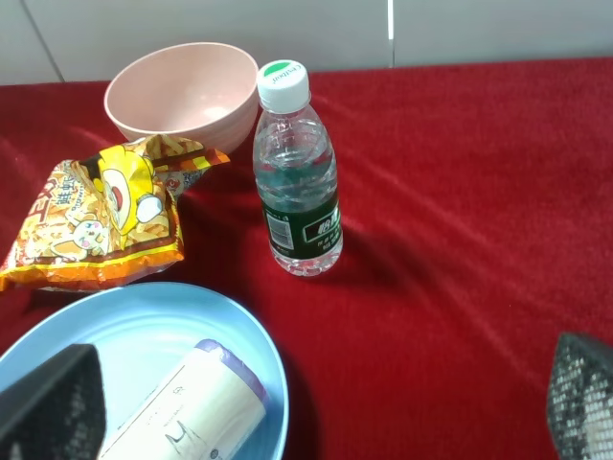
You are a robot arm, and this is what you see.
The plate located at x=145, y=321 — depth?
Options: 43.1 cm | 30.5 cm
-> 43.1 cm
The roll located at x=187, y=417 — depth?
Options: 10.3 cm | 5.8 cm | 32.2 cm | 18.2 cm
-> 32.2 cm
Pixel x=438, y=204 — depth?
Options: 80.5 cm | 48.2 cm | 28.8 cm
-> 48.2 cm
